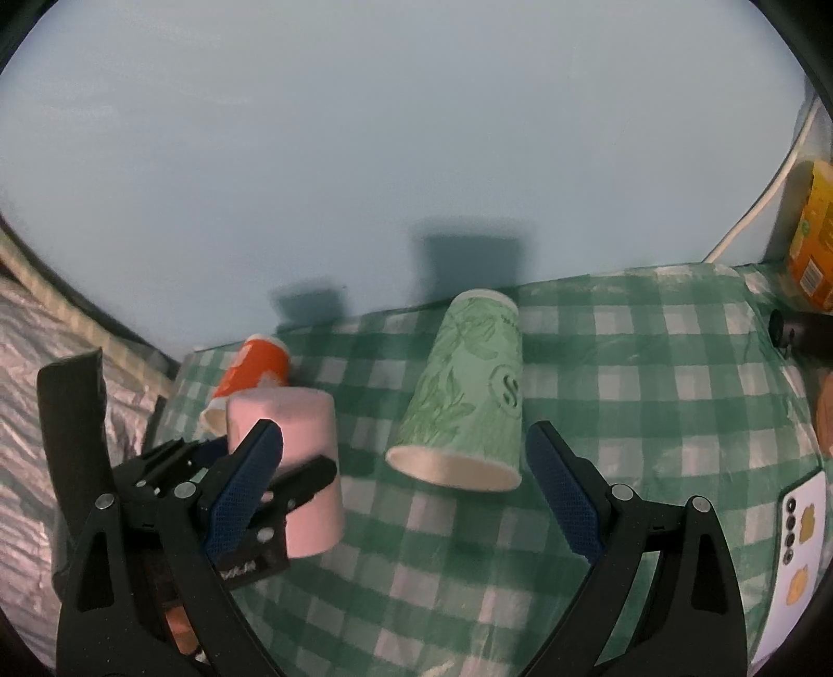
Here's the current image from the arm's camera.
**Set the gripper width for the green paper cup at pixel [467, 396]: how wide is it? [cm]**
6.8 centimeters

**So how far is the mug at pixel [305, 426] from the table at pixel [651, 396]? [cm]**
24.0 centimeters

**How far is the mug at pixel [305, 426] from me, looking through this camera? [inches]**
6.5 inches

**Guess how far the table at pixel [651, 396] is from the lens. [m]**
0.187 meters

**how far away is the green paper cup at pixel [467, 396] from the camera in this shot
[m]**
0.175 meters

